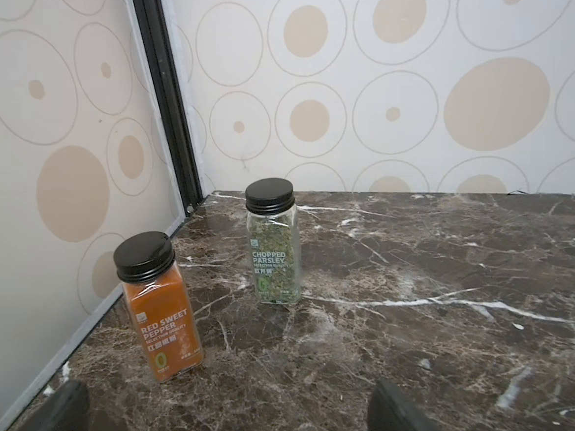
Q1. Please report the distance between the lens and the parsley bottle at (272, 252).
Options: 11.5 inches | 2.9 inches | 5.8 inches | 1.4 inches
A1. 11.5 inches

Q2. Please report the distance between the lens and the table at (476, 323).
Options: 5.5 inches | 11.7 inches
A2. 11.7 inches

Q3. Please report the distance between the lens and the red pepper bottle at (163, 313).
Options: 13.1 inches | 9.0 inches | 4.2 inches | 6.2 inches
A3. 9.0 inches

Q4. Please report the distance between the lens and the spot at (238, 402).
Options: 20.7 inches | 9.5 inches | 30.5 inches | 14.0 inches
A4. 9.5 inches

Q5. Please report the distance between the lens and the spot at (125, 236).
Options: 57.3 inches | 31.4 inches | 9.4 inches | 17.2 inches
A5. 17.2 inches

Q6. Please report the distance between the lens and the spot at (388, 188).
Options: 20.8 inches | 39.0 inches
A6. 20.8 inches

